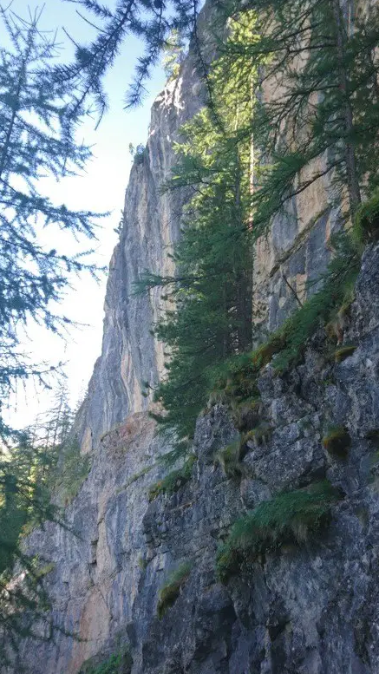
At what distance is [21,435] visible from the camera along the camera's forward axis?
10.4 m

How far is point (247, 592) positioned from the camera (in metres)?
7.57

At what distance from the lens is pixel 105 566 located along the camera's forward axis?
23.4 m

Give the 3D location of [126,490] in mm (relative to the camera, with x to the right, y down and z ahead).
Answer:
(-2840, 6891, 24106)

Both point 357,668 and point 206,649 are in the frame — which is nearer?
point 357,668

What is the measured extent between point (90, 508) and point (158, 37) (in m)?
25.7

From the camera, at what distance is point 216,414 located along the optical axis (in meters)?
11.0

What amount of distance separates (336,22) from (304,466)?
25.7 ft

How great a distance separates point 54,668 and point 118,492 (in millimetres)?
7689

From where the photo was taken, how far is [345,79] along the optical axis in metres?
8.76

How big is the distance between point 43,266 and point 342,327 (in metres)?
6.58

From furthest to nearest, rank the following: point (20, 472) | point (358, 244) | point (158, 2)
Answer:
point (20, 472) → point (358, 244) → point (158, 2)

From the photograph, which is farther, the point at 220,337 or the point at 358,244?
the point at 220,337

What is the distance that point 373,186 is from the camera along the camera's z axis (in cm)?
791

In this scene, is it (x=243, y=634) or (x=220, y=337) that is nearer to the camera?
(x=243, y=634)

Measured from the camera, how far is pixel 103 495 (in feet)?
86.7

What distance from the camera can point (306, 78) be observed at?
926cm

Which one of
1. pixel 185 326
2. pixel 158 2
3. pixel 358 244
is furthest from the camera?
pixel 185 326

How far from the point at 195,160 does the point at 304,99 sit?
5.28m

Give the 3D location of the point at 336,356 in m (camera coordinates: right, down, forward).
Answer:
(2.01, 0.26, 7.24)

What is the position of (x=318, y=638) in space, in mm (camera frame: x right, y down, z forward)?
(1426, 3317, 5922)

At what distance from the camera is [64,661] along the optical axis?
75.7 feet

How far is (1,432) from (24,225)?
4222 millimetres
